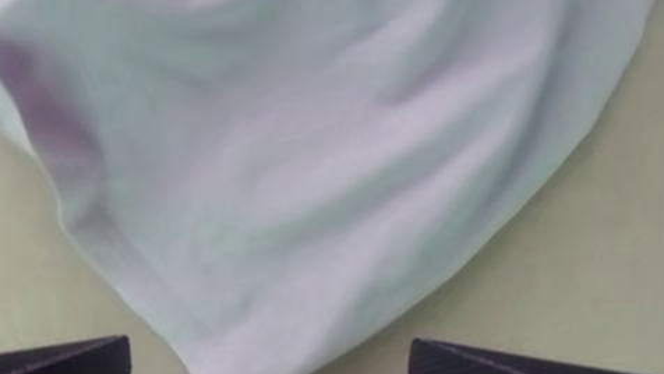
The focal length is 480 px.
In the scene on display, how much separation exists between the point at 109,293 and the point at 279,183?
8.6cm

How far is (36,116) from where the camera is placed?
0.553 ft

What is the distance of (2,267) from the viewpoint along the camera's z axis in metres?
0.178

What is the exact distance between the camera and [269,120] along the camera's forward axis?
182 mm

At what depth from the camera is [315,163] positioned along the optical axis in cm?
18.4

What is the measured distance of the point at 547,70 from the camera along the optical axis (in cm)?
19.2

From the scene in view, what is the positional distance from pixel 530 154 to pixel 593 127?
0.122ft

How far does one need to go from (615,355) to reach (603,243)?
58mm

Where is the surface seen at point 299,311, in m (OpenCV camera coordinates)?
(-0.012, 0.049, 0.185)

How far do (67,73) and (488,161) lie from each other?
176mm

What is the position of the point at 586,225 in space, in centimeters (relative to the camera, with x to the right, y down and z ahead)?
(11.6, 1.5, 19.7)

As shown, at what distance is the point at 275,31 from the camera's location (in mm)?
182

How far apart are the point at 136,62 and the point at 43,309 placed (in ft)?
0.379

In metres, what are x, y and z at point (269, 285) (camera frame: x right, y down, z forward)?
(-0.024, 0.038, 0.184)

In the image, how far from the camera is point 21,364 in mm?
59

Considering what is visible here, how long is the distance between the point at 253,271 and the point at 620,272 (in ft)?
0.560

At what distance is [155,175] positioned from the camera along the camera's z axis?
0.180 meters

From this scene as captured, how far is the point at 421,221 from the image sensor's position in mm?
186
